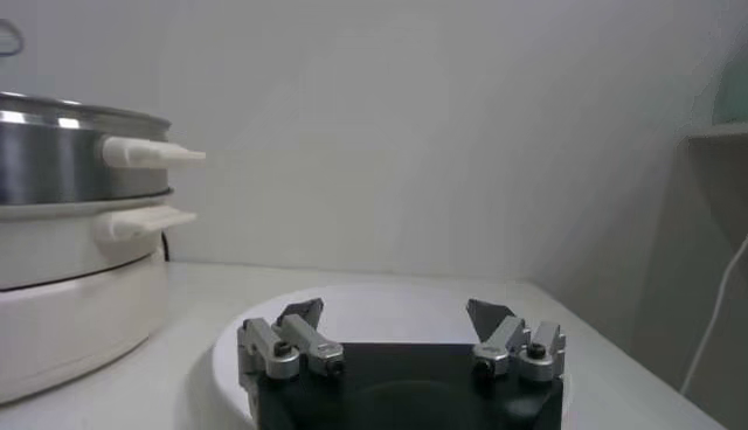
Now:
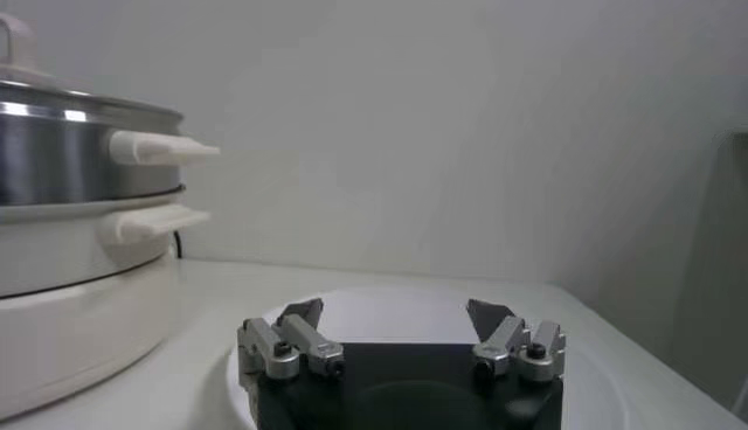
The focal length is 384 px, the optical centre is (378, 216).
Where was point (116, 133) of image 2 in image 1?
[108, 139]
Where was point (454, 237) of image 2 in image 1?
[432, 237]
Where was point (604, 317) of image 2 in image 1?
[576, 311]
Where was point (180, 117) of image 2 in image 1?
[168, 124]
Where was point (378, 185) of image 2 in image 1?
[359, 187]
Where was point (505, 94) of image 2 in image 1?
[479, 100]
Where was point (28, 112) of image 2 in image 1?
[25, 120]
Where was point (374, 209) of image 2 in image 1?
[356, 211]
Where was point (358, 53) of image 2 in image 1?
[338, 61]
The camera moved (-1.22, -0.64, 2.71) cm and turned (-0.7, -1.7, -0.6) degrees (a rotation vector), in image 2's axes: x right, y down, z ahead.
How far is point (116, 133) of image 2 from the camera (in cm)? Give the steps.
In image 1: (108, 139)
Lens distortion: small
With the camera's turn undone = (108, 139) rotated by (0.7, 1.7, 0.6) degrees = (125, 133)
Disparity in x = 125 - 116 = 9 px, too small to triangulate
Estimated depth ≈ 27.5 cm
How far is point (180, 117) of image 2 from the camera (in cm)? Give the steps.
In image 1: (168, 124)
Lens distortion: small
With the camera's turn undone = (168, 124) rotated by (0.7, 1.7, 0.6) degrees = (183, 118)
Disparity in x = 183 - 180 = 3 px, too small to triangulate
Estimated depth ≈ 35.6 cm
